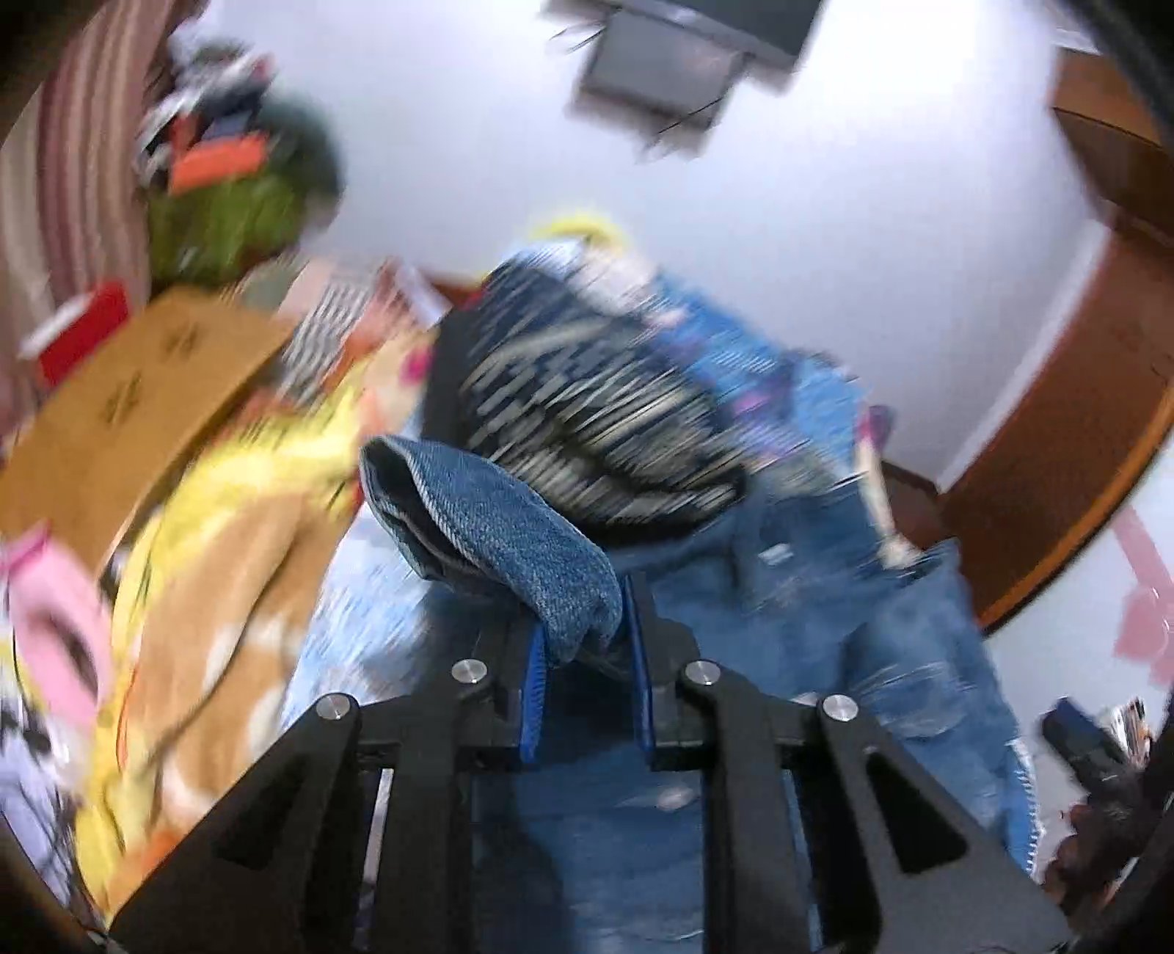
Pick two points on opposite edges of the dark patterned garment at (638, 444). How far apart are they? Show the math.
Actual size ≈ 22.0 cm
Edges: (476, 332), (727, 506)
Size in the image = √((727 − 476)² + (506 − 332)²) = 305 px
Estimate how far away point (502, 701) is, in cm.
7.0
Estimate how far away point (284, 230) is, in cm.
106.4
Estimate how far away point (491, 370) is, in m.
0.274
